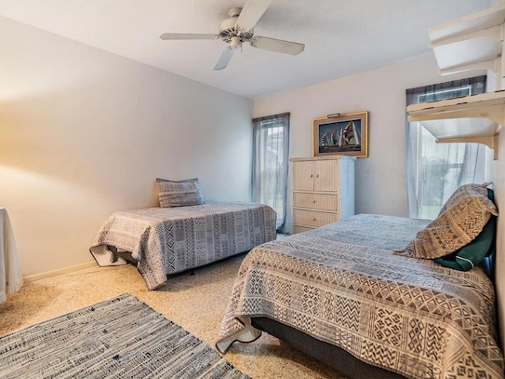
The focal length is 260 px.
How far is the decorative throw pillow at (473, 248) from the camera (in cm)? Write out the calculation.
Endpoints: (492, 189), (435, 263)
Actual size ~ 40.5 cm
Size in pixels = sqrt((492 - 435)**2 + (263 - 189)**2) = 93 px
Distance = focal length * actual size / size in pixels = 260 * 40.5 / 93 = 113.2 cm
